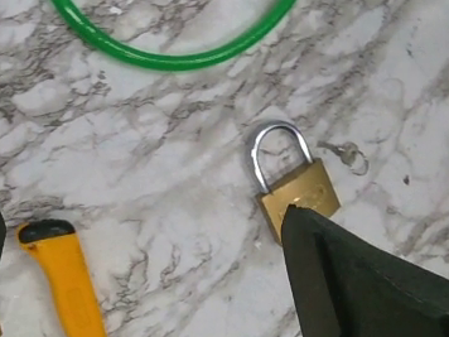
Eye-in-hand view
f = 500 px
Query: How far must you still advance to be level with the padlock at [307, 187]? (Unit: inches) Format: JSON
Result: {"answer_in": 6.5}
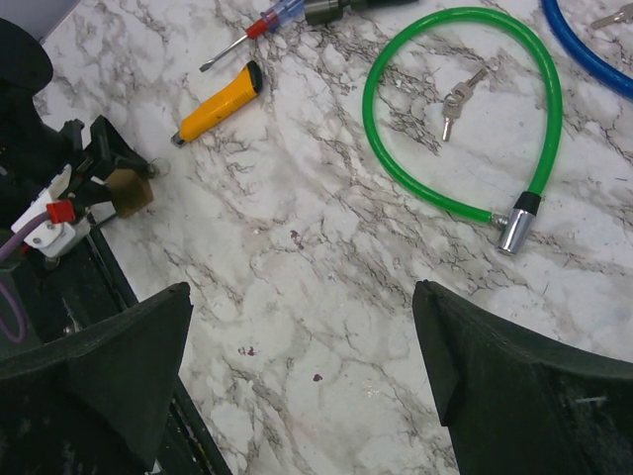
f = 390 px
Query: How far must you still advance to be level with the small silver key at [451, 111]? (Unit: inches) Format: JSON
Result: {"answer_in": 10.7}
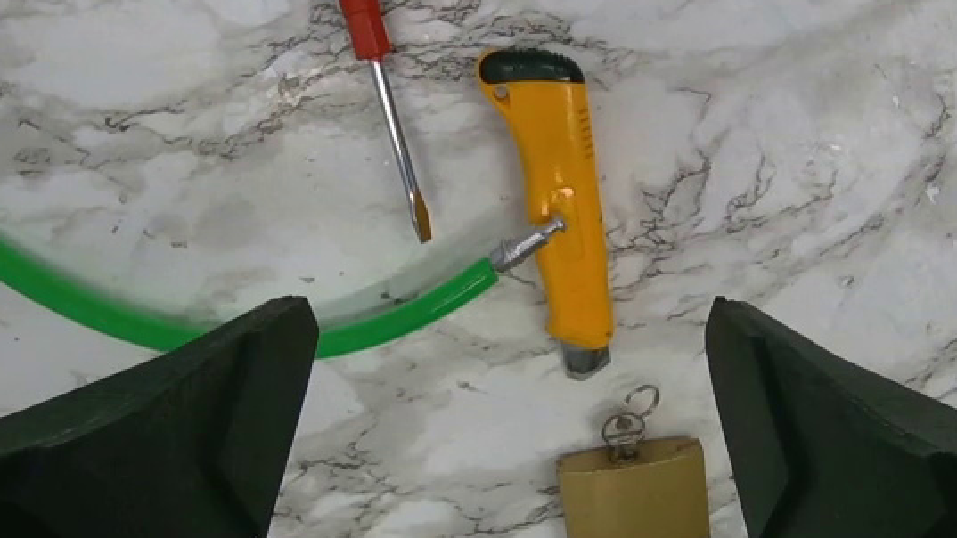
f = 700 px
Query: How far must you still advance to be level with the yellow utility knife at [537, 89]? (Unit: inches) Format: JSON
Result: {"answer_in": 4.9}
